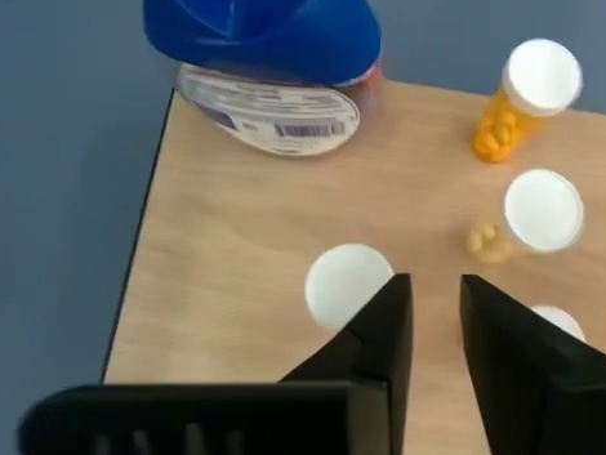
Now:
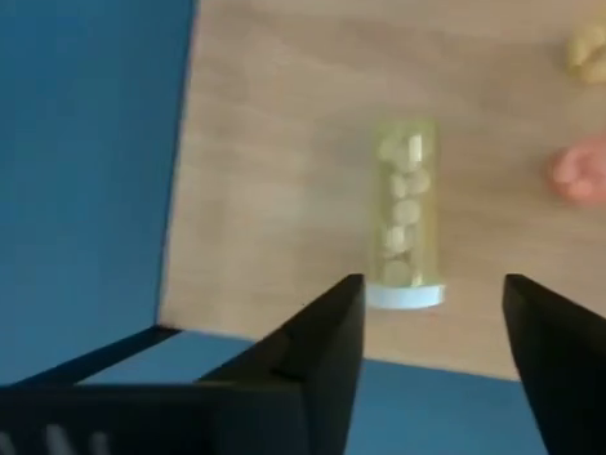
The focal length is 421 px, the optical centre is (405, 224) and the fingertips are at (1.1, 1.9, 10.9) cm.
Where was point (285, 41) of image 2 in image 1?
[231, 228]
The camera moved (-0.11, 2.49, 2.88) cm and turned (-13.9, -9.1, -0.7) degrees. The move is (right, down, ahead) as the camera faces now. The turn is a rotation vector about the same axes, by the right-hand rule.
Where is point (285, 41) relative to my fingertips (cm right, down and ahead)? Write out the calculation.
In image 1: (231, 228)
Lens distortion: small
Corrected for the turn = (231, 228) rotated by (13.9, 9.1, 0.7) degrees = (302, 125)
Shift in y = 125 - 41 = 84 px
Pixels from centre = 125 - 224 = -99 px
Depth = (focal length * move down - pixels from centre * move ahead) / shift = (421 * 2.49 - (-99) * 2.88) / 84 = (1048.29 - (-285.12)) / 84 = 1333.41 / 84 = 15.9 cm
Right of the camera = (x - centre x) * depth / focal length = (285 - 405) * 15.9 / 421 = -4.5 cm
Down from the camera = (y - centre y) * depth / focal length = (41 - 224) * 15.9 / 421 = -6.9 cm
From the fingertips = (right, down, depth) - fingertips = (-4.5, -6.9, 15.9) - (1.1, 1.9, 10.9) = (-5.6, -8.8, 5.0) cm
Would closing now pinch that exact spot? no
